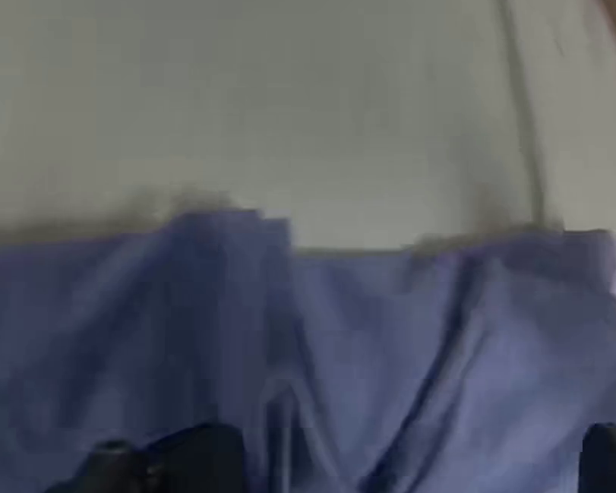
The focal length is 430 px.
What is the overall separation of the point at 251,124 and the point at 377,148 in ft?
0.198

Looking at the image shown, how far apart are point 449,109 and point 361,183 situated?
0.282ft

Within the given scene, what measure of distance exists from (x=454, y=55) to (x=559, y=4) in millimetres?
295

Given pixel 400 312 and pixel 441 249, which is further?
pixel 441 249

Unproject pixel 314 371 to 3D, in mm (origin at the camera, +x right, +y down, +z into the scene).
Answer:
(1, 40, 136)

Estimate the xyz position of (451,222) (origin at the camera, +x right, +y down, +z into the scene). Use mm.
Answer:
(69, -11, 202)

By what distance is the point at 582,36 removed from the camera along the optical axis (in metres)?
0.404

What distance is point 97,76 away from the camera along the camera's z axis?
132 millimetres

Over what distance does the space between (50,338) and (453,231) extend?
6.84 inches

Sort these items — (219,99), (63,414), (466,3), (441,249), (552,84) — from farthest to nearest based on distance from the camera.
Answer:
(552,84) → (466,3) → (441,249) → (219,99) → (63,414)

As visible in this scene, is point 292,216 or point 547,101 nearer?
point 292,216

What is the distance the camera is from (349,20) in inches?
7.74

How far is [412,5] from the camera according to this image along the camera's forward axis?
0.228m

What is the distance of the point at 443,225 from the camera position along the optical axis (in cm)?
19.9

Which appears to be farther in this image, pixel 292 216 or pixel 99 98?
pixel 292 216

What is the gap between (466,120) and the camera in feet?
0.748

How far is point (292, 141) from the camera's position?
0.545 ft

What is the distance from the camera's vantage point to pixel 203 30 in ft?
0.510

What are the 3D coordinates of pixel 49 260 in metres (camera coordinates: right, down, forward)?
(-0.075, 0.004, 0.113)

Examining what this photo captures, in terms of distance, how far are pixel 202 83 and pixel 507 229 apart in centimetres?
17.6

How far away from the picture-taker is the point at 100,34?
13.4cm

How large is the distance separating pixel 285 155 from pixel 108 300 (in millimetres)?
83

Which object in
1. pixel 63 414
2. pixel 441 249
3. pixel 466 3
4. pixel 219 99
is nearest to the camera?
pixel 63 414
